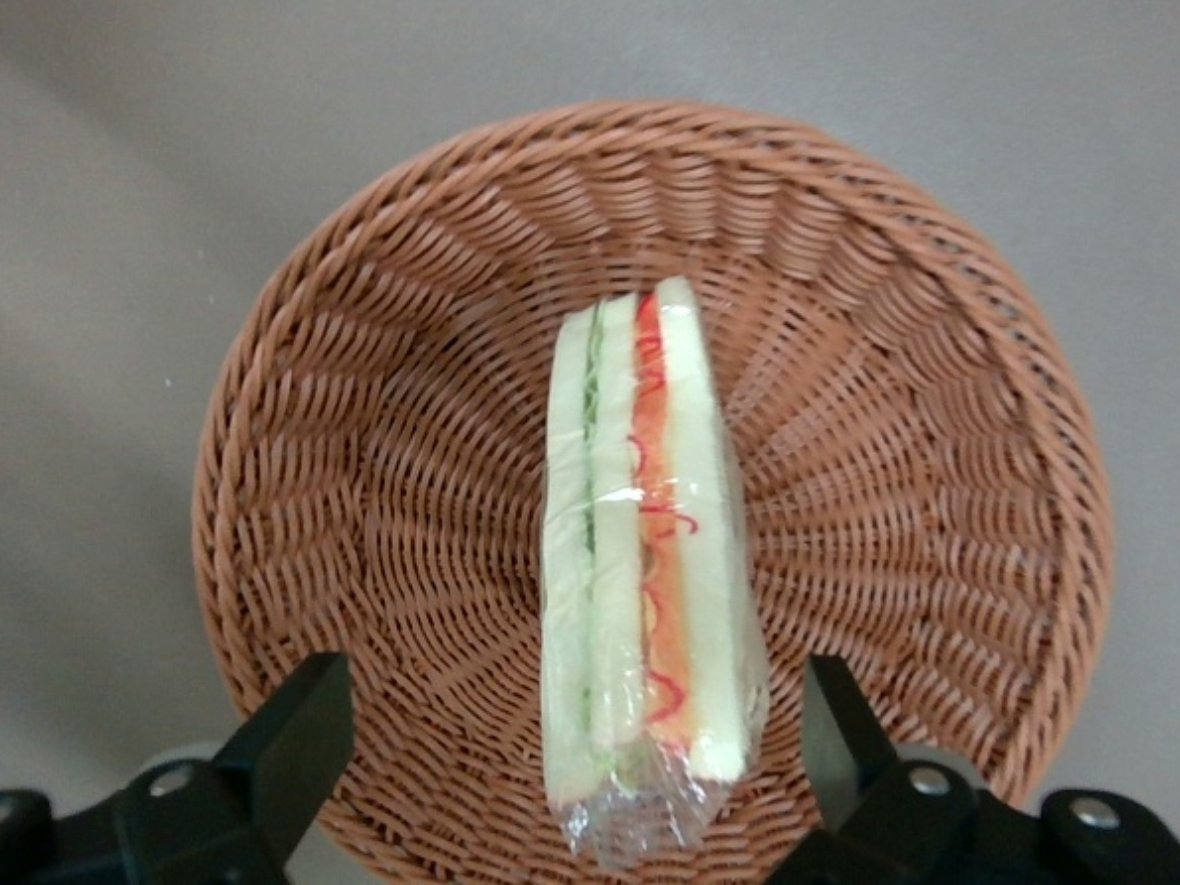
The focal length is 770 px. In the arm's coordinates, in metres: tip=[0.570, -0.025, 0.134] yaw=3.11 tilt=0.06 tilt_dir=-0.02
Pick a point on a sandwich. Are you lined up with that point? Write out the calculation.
Sandwich: at (645, 568)
Going straight down, the gripper lands at: (597, 613)
Gap right in the image ≈ 0.012 m
Gap up in the image ≈ 0.009 m
Image right, in the arm's axes = (cos(yaw), sin(yaw)) = (cos(3.11), sin(3.11)) = (-1.000, 0.032)
Image up, in the arm's axes = (-sin(yaw), cos(yaw)) = (-0.032, -1.000)
Move = gap right * image right + gap up * image up = 0.012 * (-1.000, 0.032) + 0.009 * (-0.032, -1.000) = (-0.012, -0.009) m
Goal = tip + move = (0.570, -0.025) + (-0.012, -0.009) = (0.558, -0.034) m
Length of the move = sqrt((-0.012)^2 + (-0.009)^2) = 0.015 m
Lined up (within 0.02 m)? 0.015 < 0.02, so yes
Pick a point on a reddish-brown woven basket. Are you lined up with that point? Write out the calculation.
Reddish-brown woven basket: at (397, 290)
Going straight down, the gripper lands at: (597, 613)
Gap right in the image ≈ -0.074 m
Gap up in the image ≈ 0.080 m
Image right, in the arm's axes = (cos(yaw), sin(yaw)) = (cos(3.11), sin(3.11)) = (-1.000, 0.032)
Image up, in the arm's axes = (-sin(yaw), cos(yaw)) = (-0.032, -1.000)
Move = gap right * image right + gap up * image up = -0.074 * (-1.000, 0.032) + 0.080 * (-0.032, -1.000) = (0.071, -0.082) m
Goal = tip + move = (0.570, -0.025) + (0.071, -0.082) = (0.641, -0.107) m
Length of the move = sqrt(0.071^2 + (-0.082)^2) = 0.108 m
Lined up (within 0.02 m)? 0.108 >= 0.02, so no
